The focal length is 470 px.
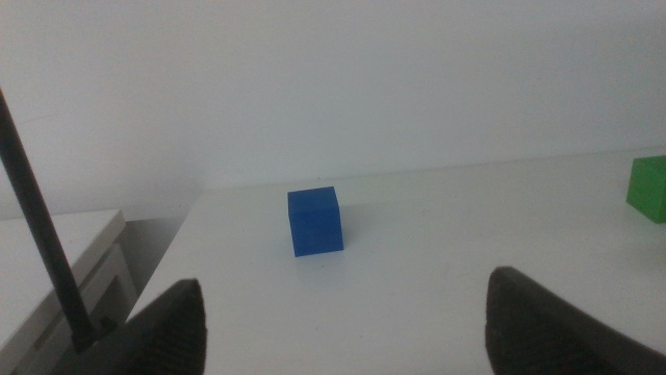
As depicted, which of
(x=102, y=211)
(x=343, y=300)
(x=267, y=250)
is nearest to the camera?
(x=343, y=300)

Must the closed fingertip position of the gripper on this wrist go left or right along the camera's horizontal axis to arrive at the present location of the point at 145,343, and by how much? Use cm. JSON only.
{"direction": "left", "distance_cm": 3.8}

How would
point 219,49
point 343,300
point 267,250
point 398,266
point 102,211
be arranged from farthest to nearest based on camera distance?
point 102,211, point 219,49, point 267,250, point 398,266, point 343,300

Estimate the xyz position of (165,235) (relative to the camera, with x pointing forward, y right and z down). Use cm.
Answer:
(70.7, -24.9, 7.2)

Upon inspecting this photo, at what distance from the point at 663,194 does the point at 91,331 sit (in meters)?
0.59

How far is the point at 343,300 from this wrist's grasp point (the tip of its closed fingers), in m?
0.30

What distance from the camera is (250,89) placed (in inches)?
24.00

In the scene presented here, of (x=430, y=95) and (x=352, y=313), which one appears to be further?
(x=430, y=95)

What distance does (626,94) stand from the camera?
24.28 inches

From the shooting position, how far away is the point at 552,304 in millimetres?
94

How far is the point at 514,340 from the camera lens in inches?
4.04

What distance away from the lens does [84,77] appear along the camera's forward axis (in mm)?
601

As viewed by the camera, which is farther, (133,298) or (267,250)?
(133,298)

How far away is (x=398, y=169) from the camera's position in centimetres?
66.1

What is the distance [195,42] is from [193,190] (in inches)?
8.13

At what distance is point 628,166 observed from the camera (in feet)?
1.98

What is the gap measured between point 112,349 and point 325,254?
409 mm

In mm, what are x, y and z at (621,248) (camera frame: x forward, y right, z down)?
(442, 270, 57)

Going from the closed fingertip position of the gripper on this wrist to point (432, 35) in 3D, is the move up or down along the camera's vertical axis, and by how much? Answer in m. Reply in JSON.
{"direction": "up", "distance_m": 0.218}

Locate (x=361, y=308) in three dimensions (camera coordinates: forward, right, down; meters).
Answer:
(0.402, 0.025, 0.103)

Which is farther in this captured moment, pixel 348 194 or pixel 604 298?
pixel 348 194

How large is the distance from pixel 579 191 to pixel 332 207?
11.99 inches

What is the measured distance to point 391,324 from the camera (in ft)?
1.25

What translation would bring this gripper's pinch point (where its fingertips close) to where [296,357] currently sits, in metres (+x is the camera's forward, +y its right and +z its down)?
(0.239, -0.032, 0.098)

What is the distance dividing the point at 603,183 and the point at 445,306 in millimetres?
306

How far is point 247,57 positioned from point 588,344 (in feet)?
1.86

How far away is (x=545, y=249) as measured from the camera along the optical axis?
0.46 meters
